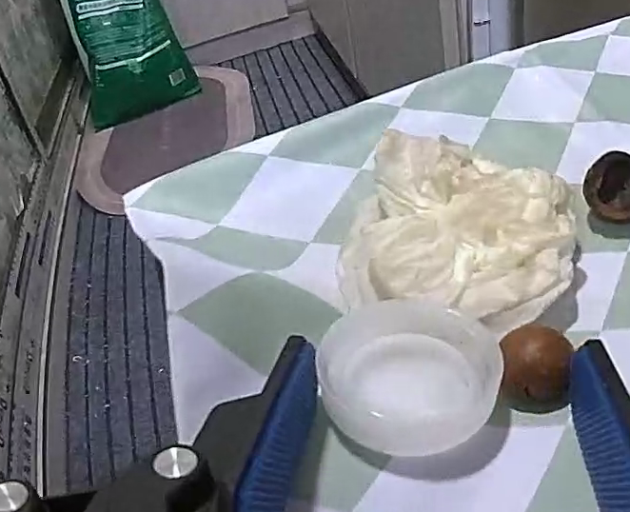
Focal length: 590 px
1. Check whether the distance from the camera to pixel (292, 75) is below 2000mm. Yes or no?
yes
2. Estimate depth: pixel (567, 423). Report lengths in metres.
0.11m or so.
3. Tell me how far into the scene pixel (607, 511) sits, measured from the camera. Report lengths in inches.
About 3in.
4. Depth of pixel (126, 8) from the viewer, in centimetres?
Somewhere near 117cm.
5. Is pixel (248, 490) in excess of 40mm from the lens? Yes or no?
yes
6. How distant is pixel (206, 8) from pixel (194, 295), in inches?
roughly 53in
